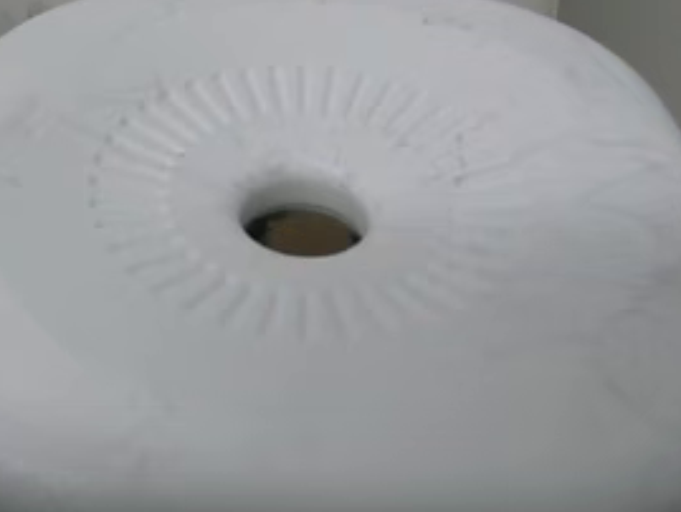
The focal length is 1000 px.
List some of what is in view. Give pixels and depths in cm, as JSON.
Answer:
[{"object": "white mosquito repellent heater", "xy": [320, 340], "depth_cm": 6.1}]

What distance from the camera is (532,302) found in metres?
0.064

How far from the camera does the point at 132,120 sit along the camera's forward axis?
7.1 centimetres

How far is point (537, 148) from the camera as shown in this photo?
0.239ft

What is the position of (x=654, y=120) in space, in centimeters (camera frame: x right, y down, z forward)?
(2.3, -1.0, 7.6)

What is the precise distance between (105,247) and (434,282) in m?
0.021

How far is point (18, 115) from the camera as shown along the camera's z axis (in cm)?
7.0

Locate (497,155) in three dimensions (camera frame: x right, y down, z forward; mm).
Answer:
(11, -7, 72)

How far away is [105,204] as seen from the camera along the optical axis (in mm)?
65

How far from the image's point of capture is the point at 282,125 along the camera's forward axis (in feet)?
0.239

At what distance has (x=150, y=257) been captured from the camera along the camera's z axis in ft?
0.206

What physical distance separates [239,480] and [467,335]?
0.055 ft

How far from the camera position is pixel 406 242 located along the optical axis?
0.066 metres

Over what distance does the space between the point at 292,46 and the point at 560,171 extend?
0.023m
